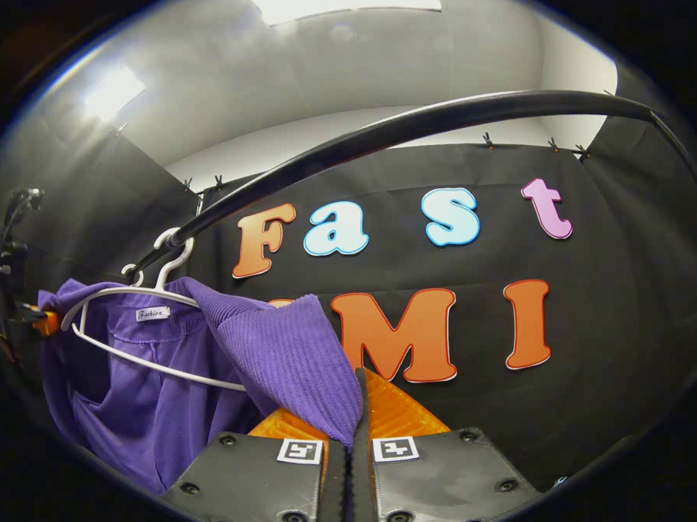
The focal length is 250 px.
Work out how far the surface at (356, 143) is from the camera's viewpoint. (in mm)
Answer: 126 mm
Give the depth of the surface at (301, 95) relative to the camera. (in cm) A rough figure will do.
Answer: 177 cm
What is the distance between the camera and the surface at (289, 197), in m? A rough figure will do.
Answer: 1.02 m
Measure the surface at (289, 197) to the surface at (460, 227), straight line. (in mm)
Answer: 706 mm
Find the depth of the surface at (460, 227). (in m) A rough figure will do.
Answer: 0.77 m
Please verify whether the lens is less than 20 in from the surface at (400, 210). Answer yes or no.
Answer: no
